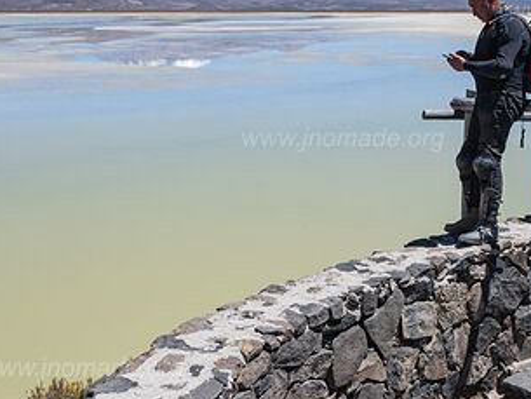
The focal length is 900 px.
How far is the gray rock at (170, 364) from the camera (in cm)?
405.5
